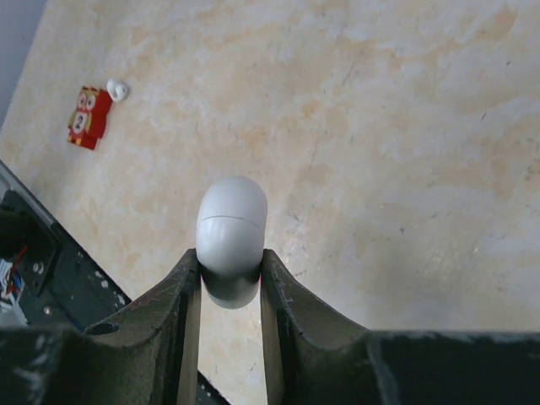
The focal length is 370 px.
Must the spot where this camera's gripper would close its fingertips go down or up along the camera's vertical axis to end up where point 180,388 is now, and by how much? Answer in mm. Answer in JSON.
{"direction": "down", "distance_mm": 18}

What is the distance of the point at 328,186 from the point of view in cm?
24.1

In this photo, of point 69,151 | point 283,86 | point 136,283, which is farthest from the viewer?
point 69,151

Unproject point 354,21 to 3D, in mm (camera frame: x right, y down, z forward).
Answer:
(58, -123, 253)

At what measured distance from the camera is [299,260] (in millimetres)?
242

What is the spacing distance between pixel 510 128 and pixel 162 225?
0.261 m

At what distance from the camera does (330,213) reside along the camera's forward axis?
9.29 inches

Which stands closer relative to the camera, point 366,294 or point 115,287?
point 366,294

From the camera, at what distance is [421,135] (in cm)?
21.5

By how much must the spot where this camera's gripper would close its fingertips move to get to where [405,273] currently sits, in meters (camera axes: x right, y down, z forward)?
(0.089, 0.018, 0.057)

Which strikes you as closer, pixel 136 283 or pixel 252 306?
pixel 252 306

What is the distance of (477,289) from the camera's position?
7.32 inches

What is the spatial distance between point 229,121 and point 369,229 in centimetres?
14.7

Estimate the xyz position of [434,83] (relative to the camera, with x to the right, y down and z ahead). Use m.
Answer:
(0.094, -0.069, 0.217)

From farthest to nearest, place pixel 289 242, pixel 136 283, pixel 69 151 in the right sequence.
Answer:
pixel 69 151, pixel 136 283, pixel 289 242

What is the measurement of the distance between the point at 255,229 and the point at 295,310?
41mm

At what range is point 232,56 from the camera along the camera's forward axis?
12.33 inches

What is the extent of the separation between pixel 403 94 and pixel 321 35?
0.081 metres

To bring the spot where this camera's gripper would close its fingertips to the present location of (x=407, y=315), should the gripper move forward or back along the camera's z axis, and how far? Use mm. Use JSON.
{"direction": "forward", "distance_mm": 52}

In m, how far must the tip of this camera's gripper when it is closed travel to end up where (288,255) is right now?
0.104

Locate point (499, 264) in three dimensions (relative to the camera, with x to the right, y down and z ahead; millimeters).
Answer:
(110, 30, 183)

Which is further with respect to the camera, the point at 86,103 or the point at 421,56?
the point at 86,103

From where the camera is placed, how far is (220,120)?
12.06 inches

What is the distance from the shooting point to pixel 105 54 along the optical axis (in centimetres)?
43.9

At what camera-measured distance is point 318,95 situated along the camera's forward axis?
25.8 cm

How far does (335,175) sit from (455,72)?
8.7 cm

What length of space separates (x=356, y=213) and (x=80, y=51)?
0.456 m
